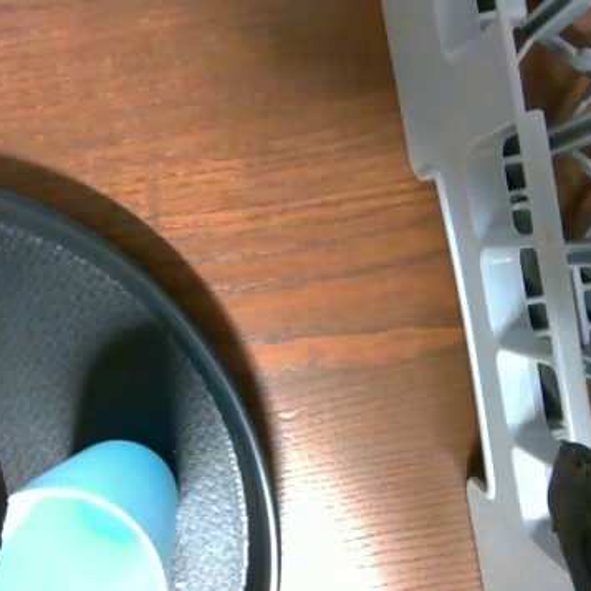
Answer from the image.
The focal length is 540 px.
The shallow black tray at pixel [47, 358] is at a depth of 0.265 metres.
Seen from the camera, the blue cup at pixel [88, 530] lies at a depth of 0.254 metres.
The lateral and vertical move bringing the gripper in line with the blue cup at pixel [88, 530] is 0.090 metres left and 0.136 metres down.
Taken left-right from the claw, the shallow black tray at pixel [47, 358] is located 0.114 metres left.
